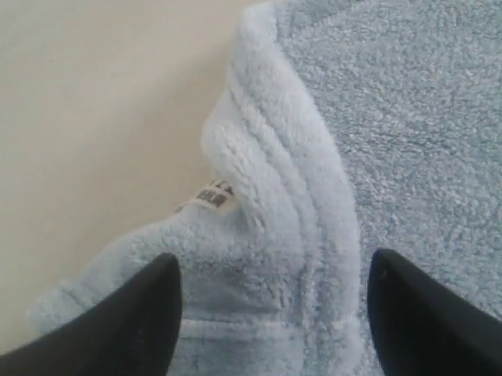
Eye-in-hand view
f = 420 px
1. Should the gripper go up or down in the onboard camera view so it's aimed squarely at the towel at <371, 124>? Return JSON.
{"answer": "up"}
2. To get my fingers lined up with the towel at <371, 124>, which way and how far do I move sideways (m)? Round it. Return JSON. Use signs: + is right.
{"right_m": 0.04}
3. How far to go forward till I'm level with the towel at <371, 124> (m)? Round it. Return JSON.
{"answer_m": 0.09}
